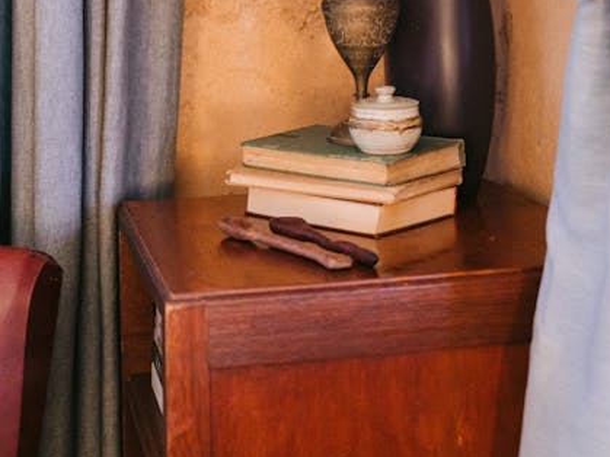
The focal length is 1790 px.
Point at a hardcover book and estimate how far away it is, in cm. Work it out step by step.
Location: (339, 187)
Opposite edges: (226, 181), (459, 184)
Apparent size = √((459 − 226)² + (184 − 181)²) = 233 px
Actual size ≈ 24.0 cm
Distance from the camera = focal length × actual size ÷ apparent size = 1790 × 24.0 ÷ 233 = 184.4 cm
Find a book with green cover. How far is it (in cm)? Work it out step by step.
Location: (350, 159)
Opposite edges: (245, 150), (463, 162)
Apparent size = √((463 − 245)² + (162 − 150)²) = 218 px
Actual size ≈ 22.7 cm
Distance from the camera = focal length × actual size ÷ apparent size = 1790 × 22.7 ÷ 218 = 186.4 cm
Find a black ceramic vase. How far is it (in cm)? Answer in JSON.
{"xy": [447, 48], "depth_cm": 195.6}
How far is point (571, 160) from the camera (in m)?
1.607
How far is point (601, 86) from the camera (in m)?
1.585
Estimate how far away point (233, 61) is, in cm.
218.5
